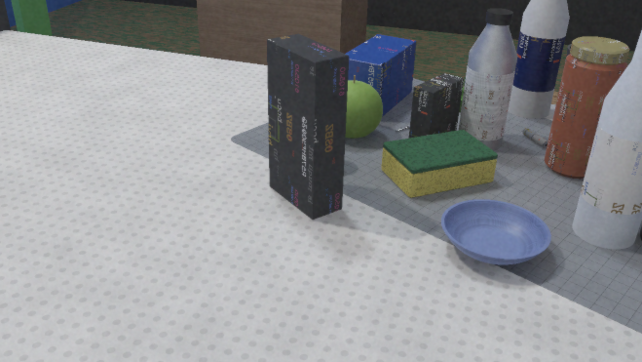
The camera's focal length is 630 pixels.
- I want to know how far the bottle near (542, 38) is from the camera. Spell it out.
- Eight hundred thirty-five millimetres
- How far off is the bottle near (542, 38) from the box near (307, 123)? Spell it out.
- Four hundred seven millimetres
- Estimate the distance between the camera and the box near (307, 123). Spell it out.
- Six hundred four millimetres
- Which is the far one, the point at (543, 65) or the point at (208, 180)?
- The point at (543, 65)
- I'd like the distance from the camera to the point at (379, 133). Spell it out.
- Eight hundred thirty-five millimetres
